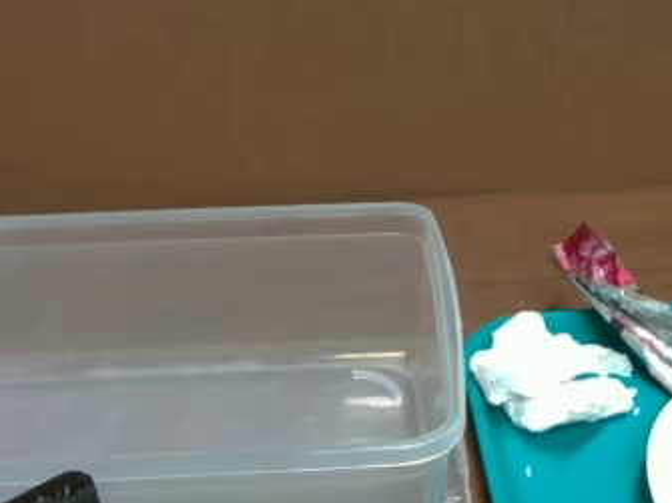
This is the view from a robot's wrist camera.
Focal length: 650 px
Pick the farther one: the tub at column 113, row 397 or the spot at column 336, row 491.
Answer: the tub at column 113, row 397
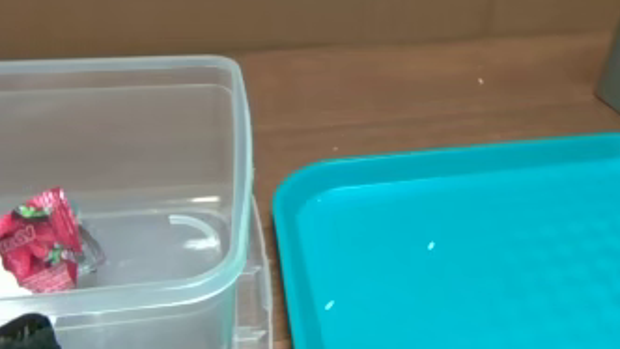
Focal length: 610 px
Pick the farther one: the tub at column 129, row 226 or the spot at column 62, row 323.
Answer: the tub at column 129, row 226
